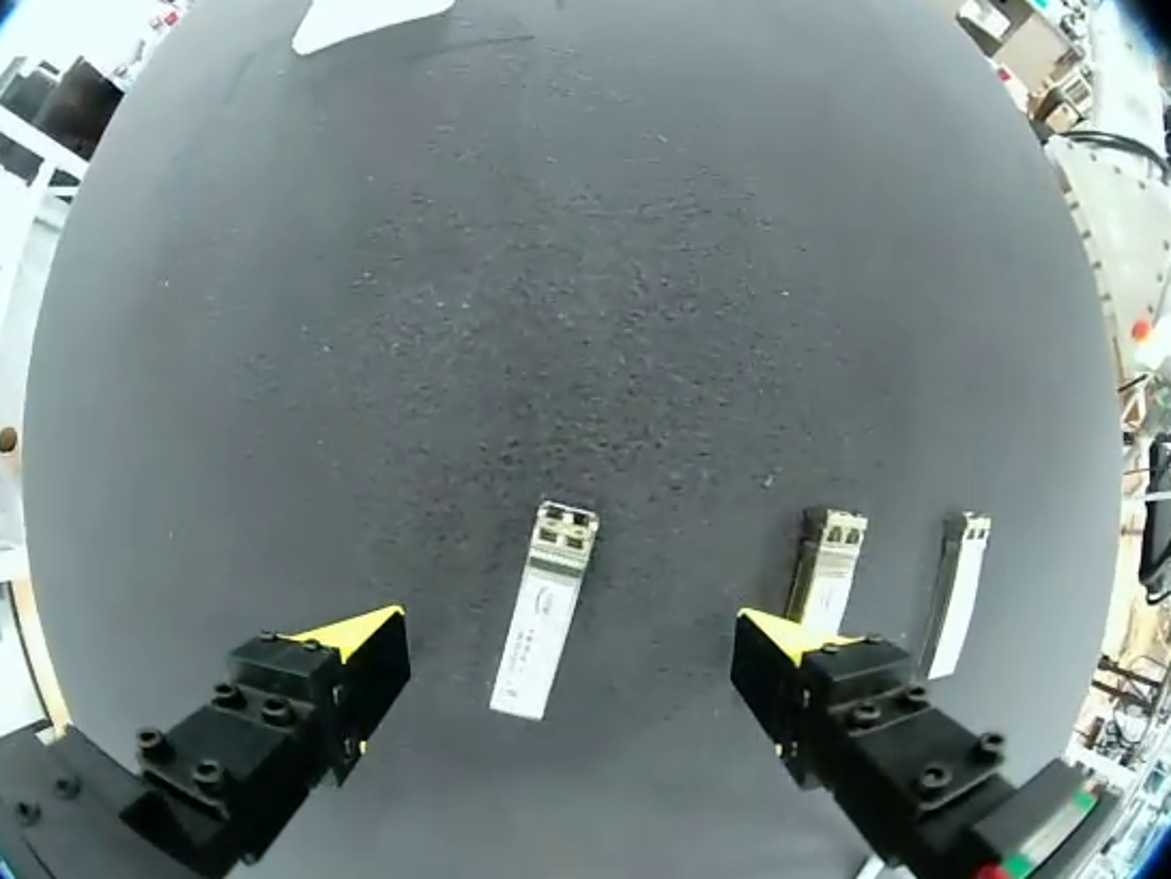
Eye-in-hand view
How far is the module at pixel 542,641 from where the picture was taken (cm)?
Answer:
10.2 cm
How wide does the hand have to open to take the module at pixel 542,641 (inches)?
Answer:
0.5 in
